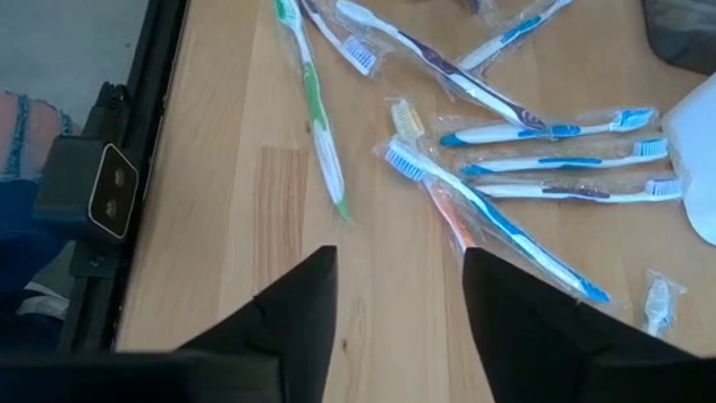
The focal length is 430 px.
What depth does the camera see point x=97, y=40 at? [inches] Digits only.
47.2
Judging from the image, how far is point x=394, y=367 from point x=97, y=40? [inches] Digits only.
52.2
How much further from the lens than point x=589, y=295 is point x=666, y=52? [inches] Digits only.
3.7
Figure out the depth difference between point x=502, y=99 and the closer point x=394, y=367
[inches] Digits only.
2.6
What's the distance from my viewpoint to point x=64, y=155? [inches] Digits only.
8.3
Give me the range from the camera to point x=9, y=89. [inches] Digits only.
43.9
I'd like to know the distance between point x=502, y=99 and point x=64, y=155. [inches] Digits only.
11.1
